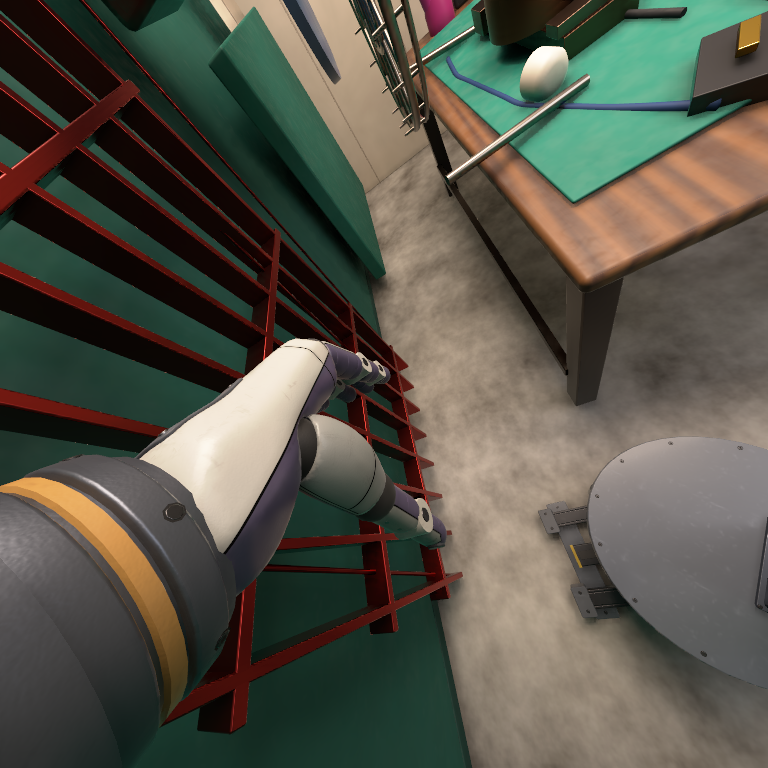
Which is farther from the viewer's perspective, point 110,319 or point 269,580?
point 269,580

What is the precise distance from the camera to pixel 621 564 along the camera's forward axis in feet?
2.083

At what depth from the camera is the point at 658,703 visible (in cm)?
68.8

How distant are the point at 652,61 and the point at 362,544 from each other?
1.187 metres

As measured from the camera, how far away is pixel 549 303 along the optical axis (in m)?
1.238

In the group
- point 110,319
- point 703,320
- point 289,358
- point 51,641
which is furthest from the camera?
point 703,320

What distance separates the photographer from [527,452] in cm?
105.2

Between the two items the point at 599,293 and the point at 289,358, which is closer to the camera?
the point at 289,358

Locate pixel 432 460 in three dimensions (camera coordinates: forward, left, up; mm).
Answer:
(1232, -216, -341)

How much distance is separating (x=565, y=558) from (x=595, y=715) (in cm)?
35.4

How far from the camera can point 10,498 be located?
4.6 cm

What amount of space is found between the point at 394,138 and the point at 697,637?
3.063m

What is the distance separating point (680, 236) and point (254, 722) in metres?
0.985

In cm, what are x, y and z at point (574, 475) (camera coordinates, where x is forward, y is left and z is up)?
(95.1, -65.6, -31.5)

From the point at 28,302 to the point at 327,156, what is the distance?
184.5 centimetres

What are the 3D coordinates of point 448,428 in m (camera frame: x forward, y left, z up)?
(1.252, -0.292, -0.202)

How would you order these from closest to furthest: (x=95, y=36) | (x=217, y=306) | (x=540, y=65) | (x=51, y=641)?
(x=51, y=641) < (x=217, y=306) < (x=540, y=65) < (x=95, y=36)

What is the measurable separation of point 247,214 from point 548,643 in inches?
58.84

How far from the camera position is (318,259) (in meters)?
1.342

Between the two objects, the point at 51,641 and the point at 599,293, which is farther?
the point at 599,293

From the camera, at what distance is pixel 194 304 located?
0.485m

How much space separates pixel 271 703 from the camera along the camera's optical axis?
446 millimetres

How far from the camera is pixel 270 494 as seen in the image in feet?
0.240
